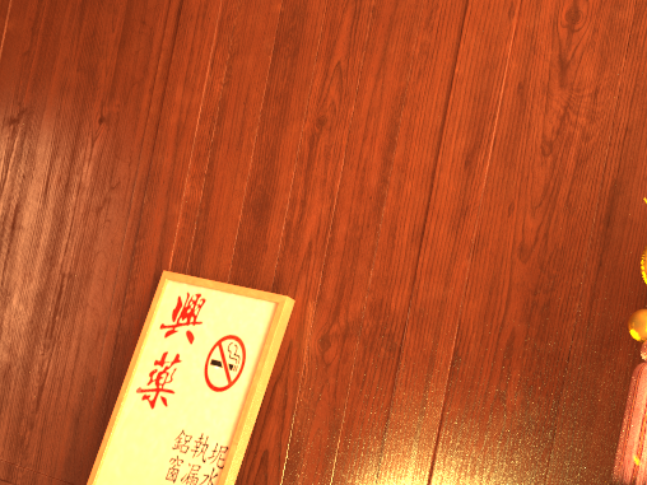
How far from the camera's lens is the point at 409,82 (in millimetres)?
2650

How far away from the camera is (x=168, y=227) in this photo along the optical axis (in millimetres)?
2921

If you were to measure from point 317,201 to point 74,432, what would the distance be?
3.07 ft

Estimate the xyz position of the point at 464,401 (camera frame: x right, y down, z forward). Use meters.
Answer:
(0.31, 0.35, 2.49)

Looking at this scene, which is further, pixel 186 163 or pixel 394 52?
pixel 186 163

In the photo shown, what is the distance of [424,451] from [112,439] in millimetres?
798

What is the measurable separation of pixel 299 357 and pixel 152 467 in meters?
0.44

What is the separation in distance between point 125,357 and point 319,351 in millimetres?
572

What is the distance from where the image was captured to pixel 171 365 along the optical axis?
2774mm

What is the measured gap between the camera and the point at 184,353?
9.09ft

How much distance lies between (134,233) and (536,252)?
1.10m

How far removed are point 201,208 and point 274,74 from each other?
0.39 metres

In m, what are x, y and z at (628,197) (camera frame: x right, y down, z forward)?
(0.64, -0.09, 2.37)

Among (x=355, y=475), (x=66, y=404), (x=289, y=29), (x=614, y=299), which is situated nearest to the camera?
(x=614, y=299)

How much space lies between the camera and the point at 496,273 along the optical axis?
249cm

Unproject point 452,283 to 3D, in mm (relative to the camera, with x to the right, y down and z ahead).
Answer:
(290, 92, 2529)

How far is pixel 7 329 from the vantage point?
125 inches

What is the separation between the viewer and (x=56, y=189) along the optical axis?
124 inches

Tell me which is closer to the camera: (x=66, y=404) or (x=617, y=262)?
(x=617, y=262)

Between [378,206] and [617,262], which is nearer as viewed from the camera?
[617,262]

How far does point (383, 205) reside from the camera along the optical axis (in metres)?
2.64

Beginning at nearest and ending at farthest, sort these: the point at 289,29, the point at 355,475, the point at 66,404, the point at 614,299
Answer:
the point at 614,299, the point at 355,475, the point at 289,29, the point at 66,404

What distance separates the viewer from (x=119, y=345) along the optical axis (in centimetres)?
295
